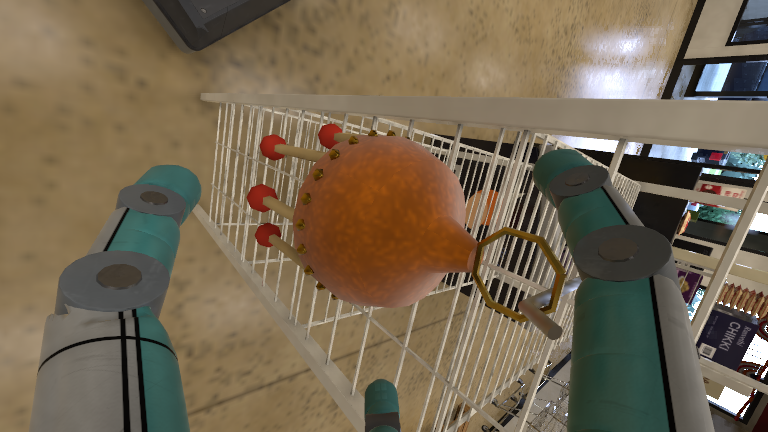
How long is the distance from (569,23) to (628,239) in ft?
10.408

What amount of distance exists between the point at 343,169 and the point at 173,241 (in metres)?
0.102

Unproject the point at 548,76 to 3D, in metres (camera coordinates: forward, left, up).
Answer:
(2.458, -1.336, 1.133)

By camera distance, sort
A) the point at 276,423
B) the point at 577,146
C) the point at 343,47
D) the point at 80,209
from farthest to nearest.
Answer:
the point at 577,146, the point at 276,423, the point at 343,47, the point at 80,209

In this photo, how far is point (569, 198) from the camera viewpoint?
90 mm

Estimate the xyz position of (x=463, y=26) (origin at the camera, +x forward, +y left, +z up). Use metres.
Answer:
(1.659, -0.436, 1.040)

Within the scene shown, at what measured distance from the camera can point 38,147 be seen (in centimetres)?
78.0

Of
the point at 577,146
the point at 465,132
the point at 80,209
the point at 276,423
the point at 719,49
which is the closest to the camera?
the point at 80,209

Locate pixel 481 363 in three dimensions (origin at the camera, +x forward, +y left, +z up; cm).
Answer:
(336.3, -108.4, -164.0)

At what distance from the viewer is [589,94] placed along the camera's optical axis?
3151mm

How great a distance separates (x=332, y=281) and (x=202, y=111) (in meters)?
1.055

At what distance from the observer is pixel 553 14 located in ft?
7.326

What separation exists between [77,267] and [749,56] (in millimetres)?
7781

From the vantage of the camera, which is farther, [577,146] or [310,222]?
[577,146]

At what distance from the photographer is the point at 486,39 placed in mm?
1818

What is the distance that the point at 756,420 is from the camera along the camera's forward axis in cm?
543.2

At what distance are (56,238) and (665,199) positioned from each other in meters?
2.706

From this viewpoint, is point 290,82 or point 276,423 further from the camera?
point 276,423

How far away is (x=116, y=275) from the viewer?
63 mm

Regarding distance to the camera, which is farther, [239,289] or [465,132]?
[465,132]

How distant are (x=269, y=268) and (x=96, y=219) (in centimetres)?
58.9

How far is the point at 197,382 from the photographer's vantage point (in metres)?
1.248

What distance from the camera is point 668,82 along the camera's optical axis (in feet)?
17.448
